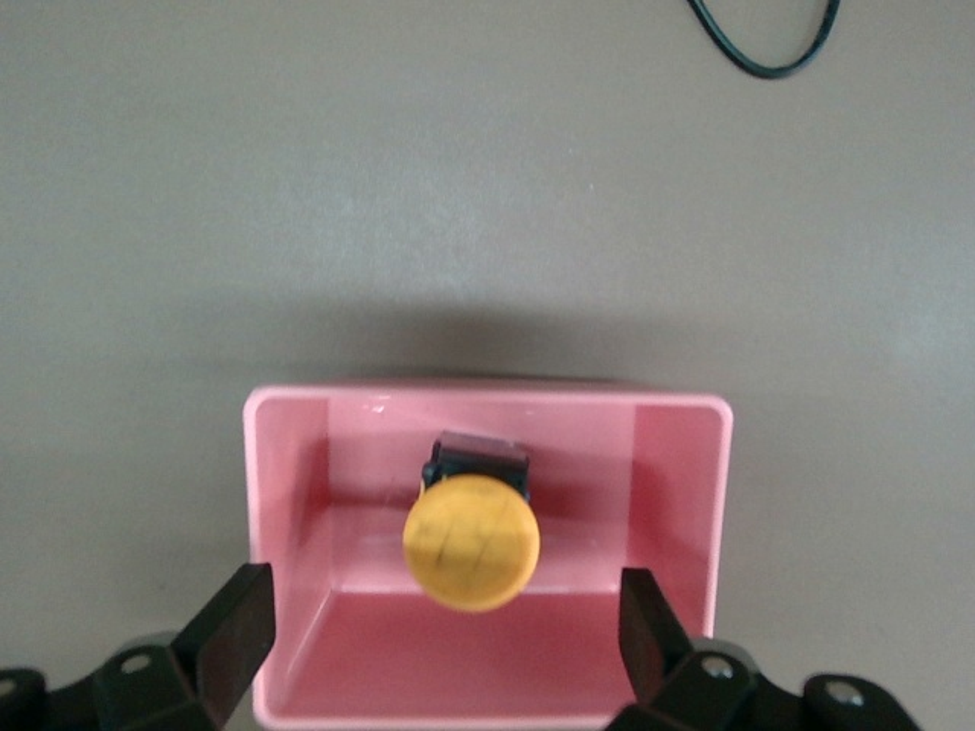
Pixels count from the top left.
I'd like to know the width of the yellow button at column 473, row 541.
It's about 38 millimetres across.
